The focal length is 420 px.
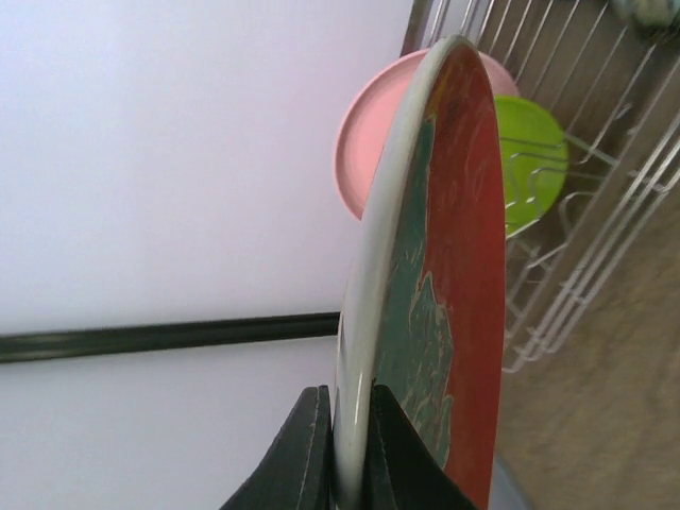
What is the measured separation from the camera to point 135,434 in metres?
0.498

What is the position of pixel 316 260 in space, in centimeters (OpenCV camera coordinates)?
(-4.3, 0.3, 63.4)

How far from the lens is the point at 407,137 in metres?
0.087

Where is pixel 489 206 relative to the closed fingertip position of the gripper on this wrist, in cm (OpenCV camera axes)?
(6.5, -5.8, 9.4)

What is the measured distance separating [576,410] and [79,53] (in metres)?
0.587

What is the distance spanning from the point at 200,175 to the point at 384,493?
50.1cm

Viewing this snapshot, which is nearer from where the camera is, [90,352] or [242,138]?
[242,138]

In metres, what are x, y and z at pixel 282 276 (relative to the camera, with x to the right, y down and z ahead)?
(-0.094, 0.027, 0.631)

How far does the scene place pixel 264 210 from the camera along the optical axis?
0.558m

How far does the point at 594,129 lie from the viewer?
1.207 feet

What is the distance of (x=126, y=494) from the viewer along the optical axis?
44.3cm

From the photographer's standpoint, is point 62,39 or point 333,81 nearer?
point 62,39

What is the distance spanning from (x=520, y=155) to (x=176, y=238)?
1.371ft

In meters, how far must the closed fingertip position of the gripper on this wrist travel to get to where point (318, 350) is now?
0.579

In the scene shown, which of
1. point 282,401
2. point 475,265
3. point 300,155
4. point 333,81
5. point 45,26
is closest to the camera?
point 475,265

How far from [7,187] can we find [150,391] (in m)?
0.293

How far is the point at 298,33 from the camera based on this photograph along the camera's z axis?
448 millimetres

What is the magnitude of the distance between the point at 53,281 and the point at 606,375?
0.623m

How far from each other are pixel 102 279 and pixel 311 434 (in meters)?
0.565

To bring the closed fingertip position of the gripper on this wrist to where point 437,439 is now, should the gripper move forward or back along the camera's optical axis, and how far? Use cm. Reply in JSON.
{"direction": "forward", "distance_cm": 8.0}

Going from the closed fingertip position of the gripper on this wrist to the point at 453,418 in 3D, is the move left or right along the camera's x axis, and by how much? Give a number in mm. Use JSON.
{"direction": "right", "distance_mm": 49}

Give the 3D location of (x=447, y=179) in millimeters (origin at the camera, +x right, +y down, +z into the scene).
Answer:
(39, -30, 157)

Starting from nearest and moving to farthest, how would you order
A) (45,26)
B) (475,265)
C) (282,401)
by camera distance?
(475,265)
(45,26)
(282,401)

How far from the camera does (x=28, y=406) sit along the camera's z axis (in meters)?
0.501

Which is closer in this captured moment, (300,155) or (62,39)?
(62,39)

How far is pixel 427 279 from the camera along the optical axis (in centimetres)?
15.3

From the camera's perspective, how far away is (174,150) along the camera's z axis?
47.7 cm
